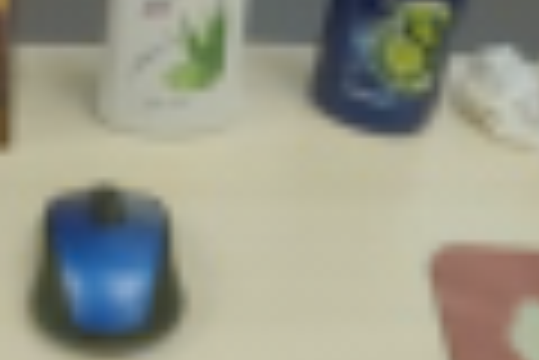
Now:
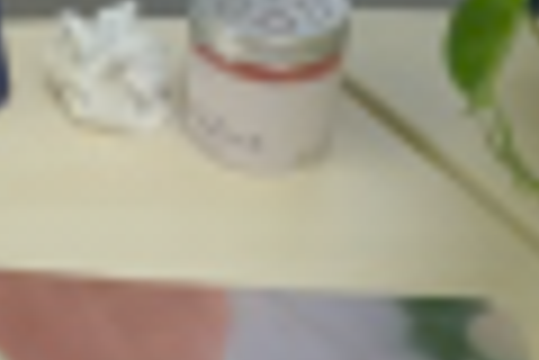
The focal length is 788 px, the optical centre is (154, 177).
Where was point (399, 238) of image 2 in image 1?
out of view
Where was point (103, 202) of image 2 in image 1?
out of view
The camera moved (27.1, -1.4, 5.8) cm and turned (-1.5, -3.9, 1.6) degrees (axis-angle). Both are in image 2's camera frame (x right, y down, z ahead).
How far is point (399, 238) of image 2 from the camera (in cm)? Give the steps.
Match in image 1: out of view, so can't triangulate
Depth ≈ 32.1 cm
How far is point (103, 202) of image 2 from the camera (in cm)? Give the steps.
Match in image 1: out of view, so can't triangulate
Depth ≈ 33.7 cm
